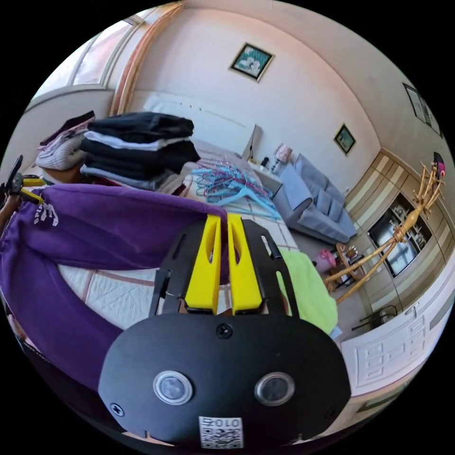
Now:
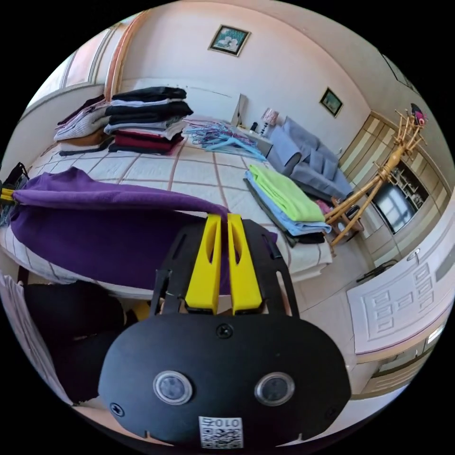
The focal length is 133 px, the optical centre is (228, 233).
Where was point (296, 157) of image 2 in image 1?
[307, 202]
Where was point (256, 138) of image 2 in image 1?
[266, 177]
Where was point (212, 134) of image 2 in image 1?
[222, 182]
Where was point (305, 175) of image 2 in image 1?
[313, 220]
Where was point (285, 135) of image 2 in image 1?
[296, 174]
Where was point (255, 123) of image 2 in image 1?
[267, 158]
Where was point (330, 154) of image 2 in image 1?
[337, 194]
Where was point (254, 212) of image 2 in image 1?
hidden
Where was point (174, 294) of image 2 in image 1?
on the gripper
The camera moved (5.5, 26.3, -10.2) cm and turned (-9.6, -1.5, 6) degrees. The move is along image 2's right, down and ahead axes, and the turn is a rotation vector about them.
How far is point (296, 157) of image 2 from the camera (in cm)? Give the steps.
In image 1: (307, 202)
Lens distortion: too large to triangulate
Estimated depth ≈ 136.7 cm
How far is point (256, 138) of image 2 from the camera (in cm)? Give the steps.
In image 1: (266, 177)
Lens distortion: too large to triangulate
Estimated depth ≈ 159.4 cm
